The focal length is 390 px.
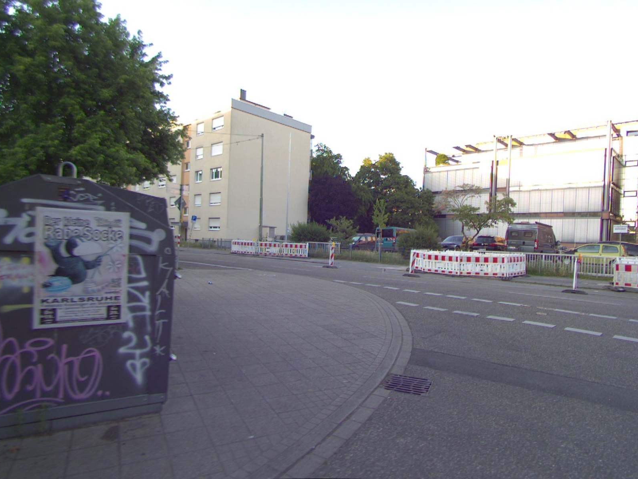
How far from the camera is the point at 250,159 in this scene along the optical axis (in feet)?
150

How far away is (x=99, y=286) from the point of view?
9.82 feet

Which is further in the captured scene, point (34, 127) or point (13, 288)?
point (34, 127)

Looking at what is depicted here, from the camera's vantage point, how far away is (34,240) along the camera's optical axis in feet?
9.05

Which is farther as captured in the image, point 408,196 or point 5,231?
point 408,196

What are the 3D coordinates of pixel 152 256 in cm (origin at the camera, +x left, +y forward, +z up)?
(133, 316, -13)

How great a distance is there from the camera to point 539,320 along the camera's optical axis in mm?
6941

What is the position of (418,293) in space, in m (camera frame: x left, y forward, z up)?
(-2.57, 10.05, -1.33)

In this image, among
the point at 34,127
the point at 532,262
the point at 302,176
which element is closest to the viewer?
the point at 34,127

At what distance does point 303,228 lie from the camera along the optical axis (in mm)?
34333

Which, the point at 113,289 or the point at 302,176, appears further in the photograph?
the point at 302,176

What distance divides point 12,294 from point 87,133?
14.8 m

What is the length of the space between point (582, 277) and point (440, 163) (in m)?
49.7

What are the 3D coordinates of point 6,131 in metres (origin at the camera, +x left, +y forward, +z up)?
(12.45, 15.84, 4.14)

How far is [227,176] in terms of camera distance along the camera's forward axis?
4336 centimetres

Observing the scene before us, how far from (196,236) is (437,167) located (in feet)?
132

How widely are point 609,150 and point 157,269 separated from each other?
60820 millimetres

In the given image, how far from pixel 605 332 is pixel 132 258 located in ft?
22.8

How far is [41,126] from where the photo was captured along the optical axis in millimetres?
14502

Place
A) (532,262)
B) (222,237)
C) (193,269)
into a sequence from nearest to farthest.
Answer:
(193,269)
(532,262)
(222,237)

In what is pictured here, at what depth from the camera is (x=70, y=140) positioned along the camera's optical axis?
51.9 feet

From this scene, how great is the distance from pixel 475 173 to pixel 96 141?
56.0m

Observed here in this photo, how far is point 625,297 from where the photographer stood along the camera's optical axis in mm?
11784
